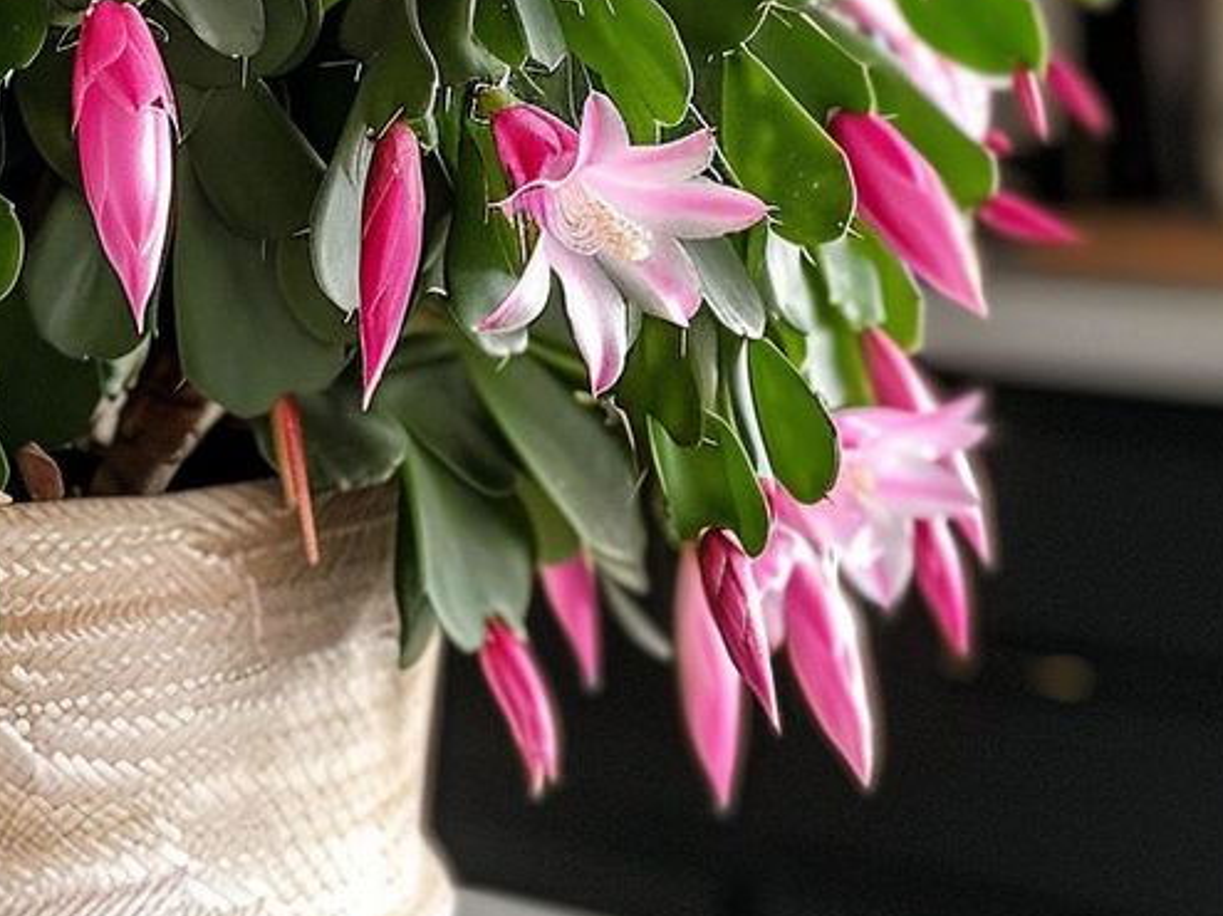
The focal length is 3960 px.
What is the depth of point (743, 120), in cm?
63.6
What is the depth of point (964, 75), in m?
0.745
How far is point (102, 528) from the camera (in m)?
0.637
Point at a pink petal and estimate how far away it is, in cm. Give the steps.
Location: (706, 684)
Opposite edges: (684, 543), (729, 808)
Size in pixels = sqrt((729 - 684)^2 + (808 - 543)^2) = 269 px
Physical size ≈ 4.9 cm
Depth = focal length * physical size / size in pixels = 3960 * 4.9 / 269 = 72.1 cm
